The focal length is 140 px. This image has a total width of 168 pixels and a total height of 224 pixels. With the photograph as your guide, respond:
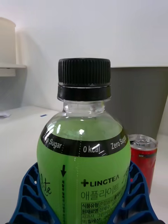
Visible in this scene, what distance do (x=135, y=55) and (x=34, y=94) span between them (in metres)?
0.67

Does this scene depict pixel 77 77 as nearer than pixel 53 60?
Yes

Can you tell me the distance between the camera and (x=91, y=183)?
0.273ft

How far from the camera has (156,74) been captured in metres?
0.27

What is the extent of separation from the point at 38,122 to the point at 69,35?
0.42 m

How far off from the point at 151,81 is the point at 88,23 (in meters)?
0.43

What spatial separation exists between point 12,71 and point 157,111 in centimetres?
92.3

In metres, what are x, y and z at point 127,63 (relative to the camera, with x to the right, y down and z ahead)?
(0.159, -0.176, 0.497)

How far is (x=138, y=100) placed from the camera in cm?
29.6

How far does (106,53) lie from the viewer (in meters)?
0.54

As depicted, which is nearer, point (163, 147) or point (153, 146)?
point (153, 146)

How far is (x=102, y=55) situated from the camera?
0.55m

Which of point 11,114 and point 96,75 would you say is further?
point 11,114

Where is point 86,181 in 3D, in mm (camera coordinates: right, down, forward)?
(2, 42, 83)

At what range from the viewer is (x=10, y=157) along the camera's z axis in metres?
0.36

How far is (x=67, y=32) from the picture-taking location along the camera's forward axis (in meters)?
0.63

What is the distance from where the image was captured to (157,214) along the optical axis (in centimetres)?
21.4
